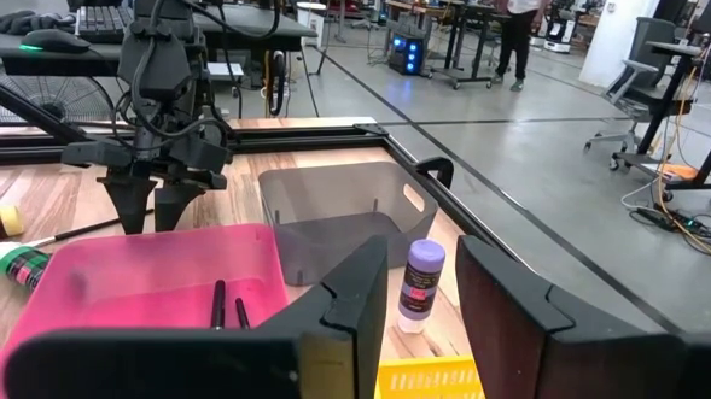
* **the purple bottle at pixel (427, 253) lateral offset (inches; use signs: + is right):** +1.1
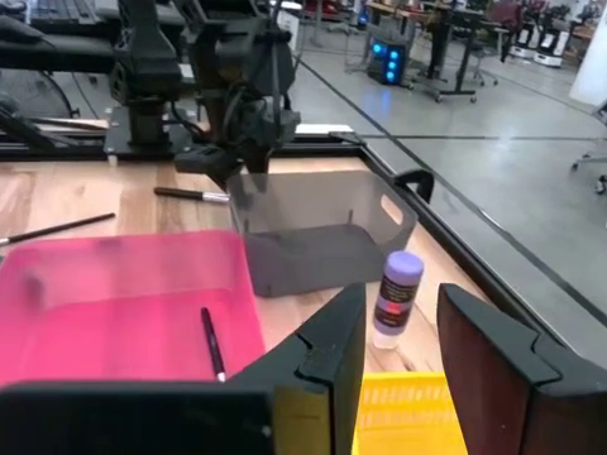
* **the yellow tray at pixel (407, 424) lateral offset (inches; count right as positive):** +0.9
